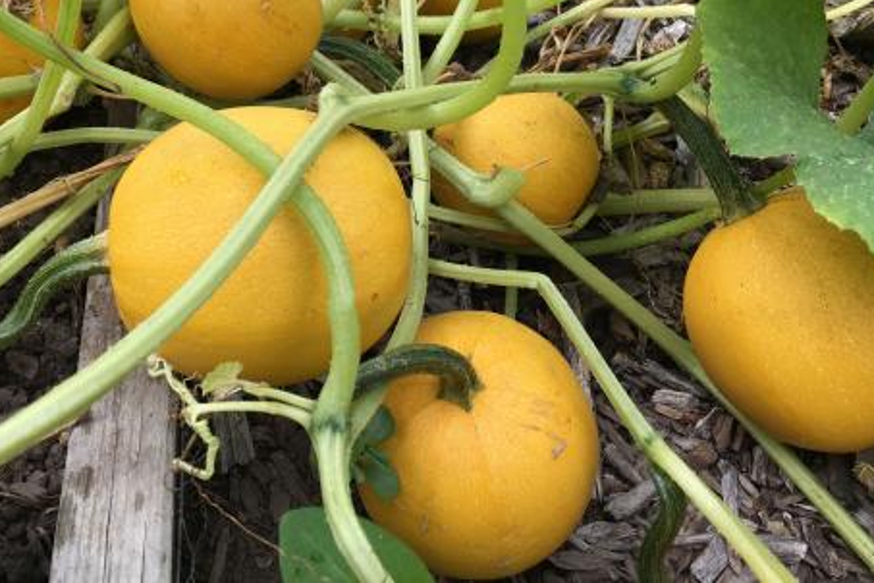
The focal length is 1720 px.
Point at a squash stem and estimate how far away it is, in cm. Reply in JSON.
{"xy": [423, 363], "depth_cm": 81.8}
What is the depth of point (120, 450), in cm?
88.4
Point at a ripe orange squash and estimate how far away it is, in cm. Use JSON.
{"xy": [278, 265], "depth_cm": 79.6}
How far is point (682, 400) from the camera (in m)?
0.985
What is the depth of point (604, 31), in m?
1.207
